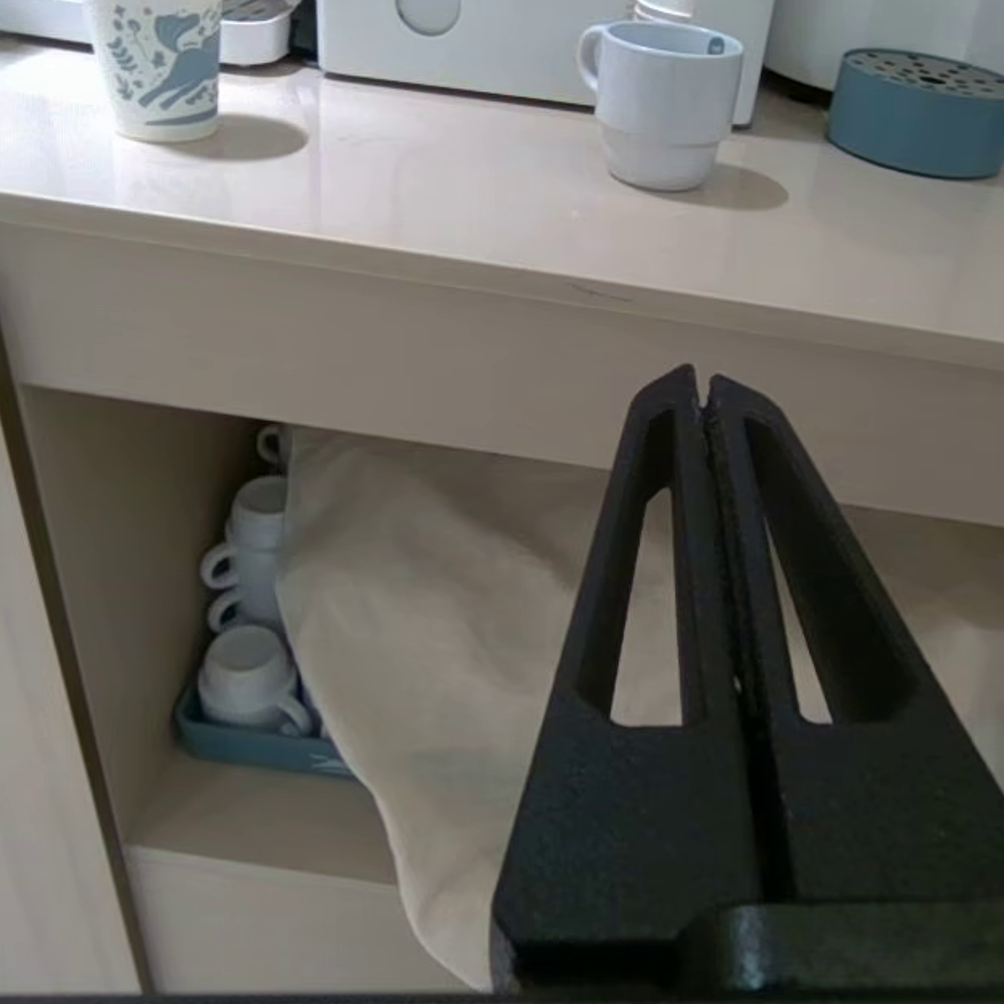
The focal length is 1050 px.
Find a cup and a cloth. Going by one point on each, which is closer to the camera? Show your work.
Cup: at (656, 66), depth ~ 53.1 cm
Cloth: at (435, 547), depth ~ 77.3 cm
Depths: 53.1 < 77.3
Answer: cup
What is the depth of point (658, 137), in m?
0.553
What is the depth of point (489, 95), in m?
0.677
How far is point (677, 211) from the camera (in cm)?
55.2
